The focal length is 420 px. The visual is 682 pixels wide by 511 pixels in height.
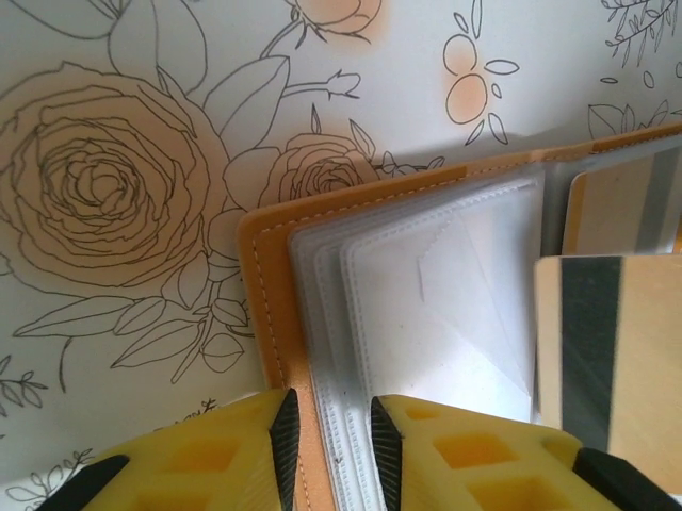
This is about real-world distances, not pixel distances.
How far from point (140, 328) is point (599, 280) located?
0.343 ft

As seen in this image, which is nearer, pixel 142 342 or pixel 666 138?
pixel 142 342

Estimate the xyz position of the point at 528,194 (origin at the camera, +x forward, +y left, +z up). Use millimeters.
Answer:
(103, -46, 16)

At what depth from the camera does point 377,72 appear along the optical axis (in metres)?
0.09

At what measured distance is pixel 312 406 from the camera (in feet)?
0.32

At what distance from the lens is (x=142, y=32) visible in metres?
0.07

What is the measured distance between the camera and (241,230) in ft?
0.27

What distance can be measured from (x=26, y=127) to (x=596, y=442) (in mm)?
149

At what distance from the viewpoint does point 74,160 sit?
0.07 meters

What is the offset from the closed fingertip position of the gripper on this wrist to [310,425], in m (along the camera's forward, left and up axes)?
(0.006, 0.010, -0.006)

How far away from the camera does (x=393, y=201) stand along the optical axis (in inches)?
3.70

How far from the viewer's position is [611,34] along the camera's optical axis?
0.11 metres

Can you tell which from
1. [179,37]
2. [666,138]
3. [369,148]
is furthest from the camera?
[666,138]

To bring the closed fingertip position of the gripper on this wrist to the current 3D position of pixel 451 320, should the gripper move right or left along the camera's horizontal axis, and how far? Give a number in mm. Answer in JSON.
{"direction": "right", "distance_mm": 25}

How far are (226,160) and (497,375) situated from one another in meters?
0.09

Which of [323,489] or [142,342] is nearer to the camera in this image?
[142,342]

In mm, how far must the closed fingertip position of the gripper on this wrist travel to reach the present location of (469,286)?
41

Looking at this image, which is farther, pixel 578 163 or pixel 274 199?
pixel 578 163

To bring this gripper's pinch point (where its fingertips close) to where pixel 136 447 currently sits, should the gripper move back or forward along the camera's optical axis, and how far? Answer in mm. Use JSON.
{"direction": "back", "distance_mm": 29}

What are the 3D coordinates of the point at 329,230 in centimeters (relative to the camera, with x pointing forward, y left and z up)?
(8.5, 0.3, 0.5)

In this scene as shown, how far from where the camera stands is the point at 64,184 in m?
0.07

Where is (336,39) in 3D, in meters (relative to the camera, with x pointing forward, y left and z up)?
(0.082, 0.002, 0.043)

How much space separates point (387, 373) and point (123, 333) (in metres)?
0.06

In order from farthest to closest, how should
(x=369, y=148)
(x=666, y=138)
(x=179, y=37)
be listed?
1. (x=666, y=138)
2. (x=369, y=148)
3. (x=179, y=37)

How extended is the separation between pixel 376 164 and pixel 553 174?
51 mm

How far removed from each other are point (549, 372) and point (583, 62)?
0.286ft

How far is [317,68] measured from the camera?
82mm
